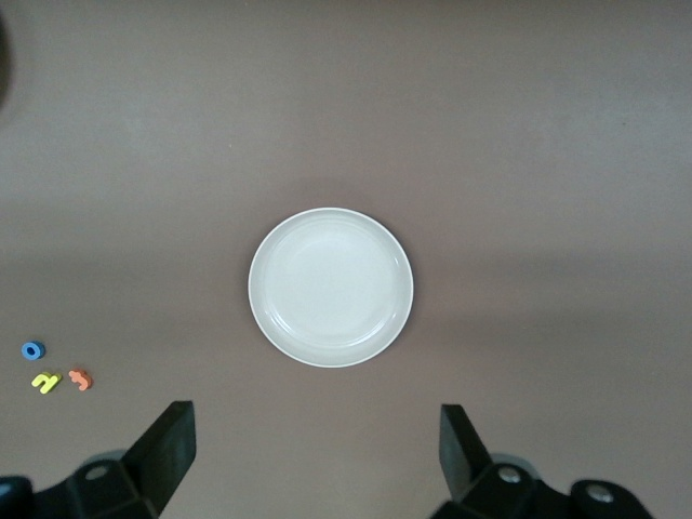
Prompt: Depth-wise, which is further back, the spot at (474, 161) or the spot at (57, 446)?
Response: The spot at (57, 446)

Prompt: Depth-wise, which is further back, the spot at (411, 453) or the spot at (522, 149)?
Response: The spot at (411, 453)

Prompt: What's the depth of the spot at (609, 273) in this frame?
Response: 50.8cm

